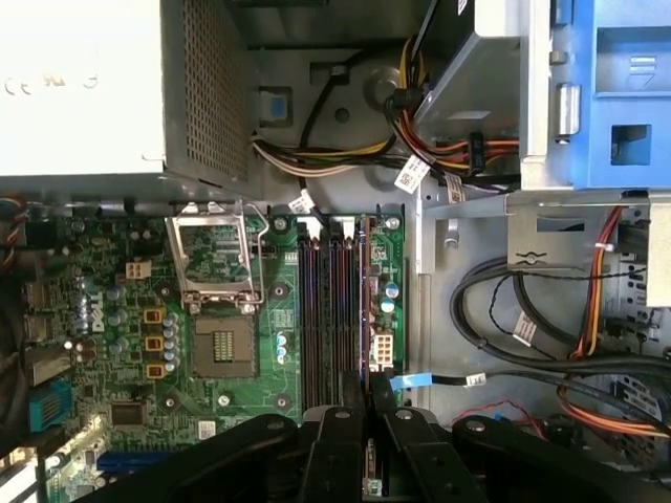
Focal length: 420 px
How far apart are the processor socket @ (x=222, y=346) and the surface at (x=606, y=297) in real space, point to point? ~10.4 inches
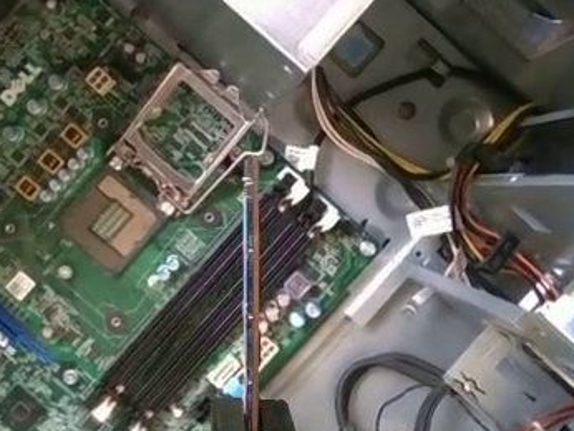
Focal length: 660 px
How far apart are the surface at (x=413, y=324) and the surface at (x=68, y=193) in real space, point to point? ~7.9 inches
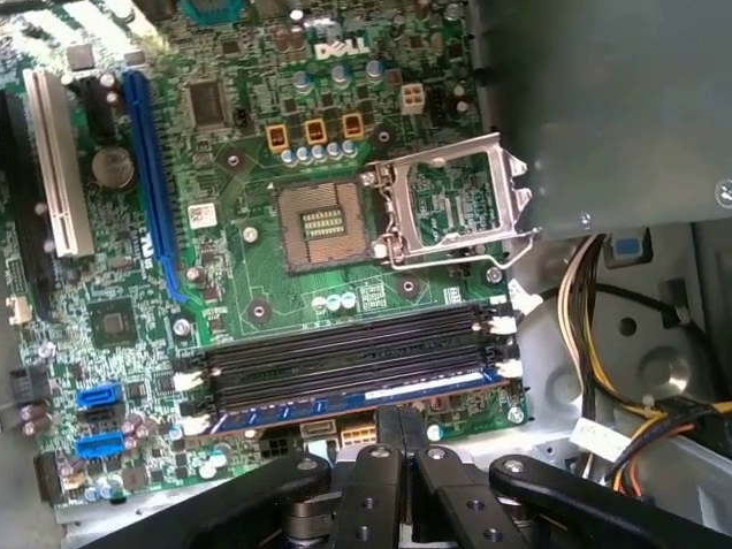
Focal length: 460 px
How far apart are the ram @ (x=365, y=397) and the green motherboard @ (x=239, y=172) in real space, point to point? ~4.9 inches
